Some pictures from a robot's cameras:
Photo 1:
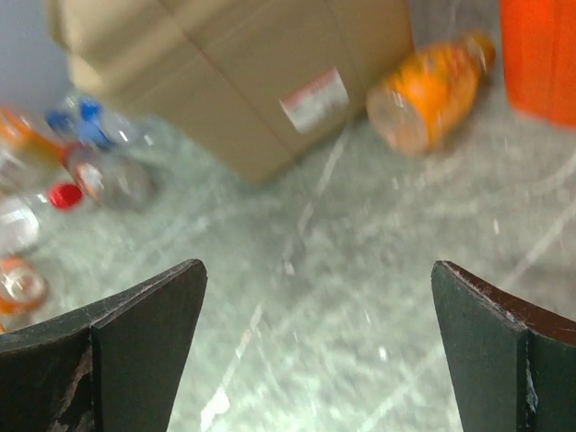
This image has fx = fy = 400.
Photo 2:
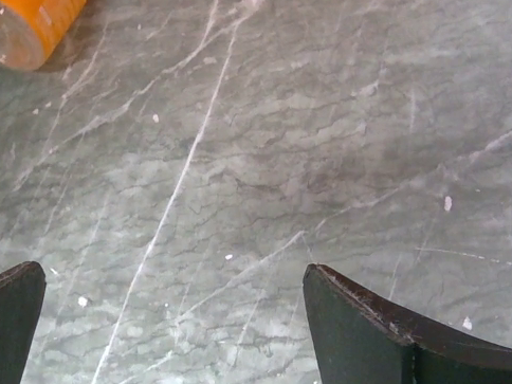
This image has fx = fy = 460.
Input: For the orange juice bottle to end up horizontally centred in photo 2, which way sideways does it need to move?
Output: right
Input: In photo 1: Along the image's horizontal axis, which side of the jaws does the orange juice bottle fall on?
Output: right
